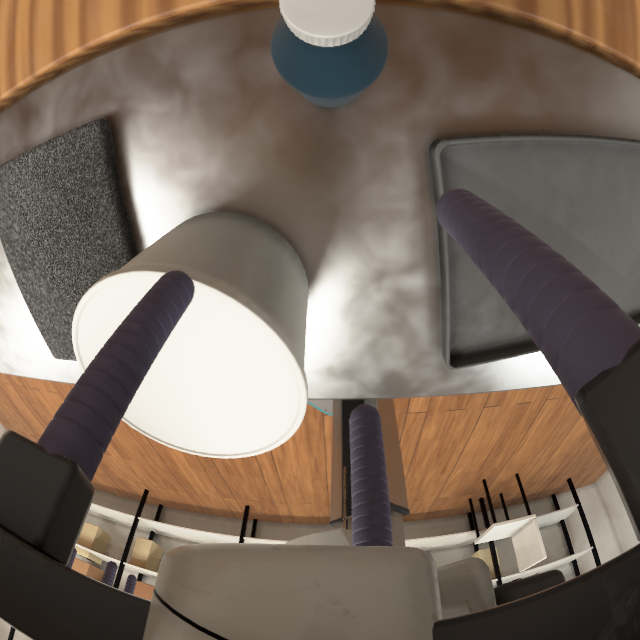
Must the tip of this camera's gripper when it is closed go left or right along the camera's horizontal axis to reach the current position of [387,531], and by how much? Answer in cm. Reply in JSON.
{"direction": "right", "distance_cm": 2.3}

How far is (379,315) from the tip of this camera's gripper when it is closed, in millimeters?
281

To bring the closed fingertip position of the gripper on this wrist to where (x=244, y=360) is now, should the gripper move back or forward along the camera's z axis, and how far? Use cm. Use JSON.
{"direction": "forward", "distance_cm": 9.8}

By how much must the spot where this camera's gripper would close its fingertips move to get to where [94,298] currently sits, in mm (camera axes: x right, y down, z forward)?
(-179, -13, 71)

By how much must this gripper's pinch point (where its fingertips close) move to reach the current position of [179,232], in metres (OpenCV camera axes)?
(-0.136, -0.078, 0.139)

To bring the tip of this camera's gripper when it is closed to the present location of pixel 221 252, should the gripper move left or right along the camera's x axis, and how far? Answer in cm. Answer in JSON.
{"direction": "left", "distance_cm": 8.3}

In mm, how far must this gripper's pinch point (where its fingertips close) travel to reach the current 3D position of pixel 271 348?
101

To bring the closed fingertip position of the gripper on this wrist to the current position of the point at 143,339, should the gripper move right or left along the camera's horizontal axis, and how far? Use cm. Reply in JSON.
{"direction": "left", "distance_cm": 6.0}

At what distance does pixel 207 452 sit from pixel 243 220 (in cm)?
25.1

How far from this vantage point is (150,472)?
2.642m

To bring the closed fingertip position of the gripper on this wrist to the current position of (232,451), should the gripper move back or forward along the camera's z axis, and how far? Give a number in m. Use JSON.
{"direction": "forward", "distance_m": 0.174}

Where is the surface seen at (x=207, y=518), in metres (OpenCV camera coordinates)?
(-1.286, 2.268, 3.116)

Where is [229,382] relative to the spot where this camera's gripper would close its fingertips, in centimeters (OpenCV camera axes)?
(-7.7, 5.4, 11.3)

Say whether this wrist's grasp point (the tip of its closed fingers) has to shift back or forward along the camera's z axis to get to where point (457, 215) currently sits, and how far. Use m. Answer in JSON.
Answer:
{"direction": "back", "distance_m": 0.053}

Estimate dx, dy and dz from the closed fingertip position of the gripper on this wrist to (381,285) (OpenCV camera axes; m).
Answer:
(0.069, -0.038, 0.247)

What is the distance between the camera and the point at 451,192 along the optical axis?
0.325 feet

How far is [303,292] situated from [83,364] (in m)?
0.237

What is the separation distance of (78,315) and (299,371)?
7.49 inches

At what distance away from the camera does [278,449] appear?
219.5cm

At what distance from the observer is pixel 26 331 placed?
0.462 m
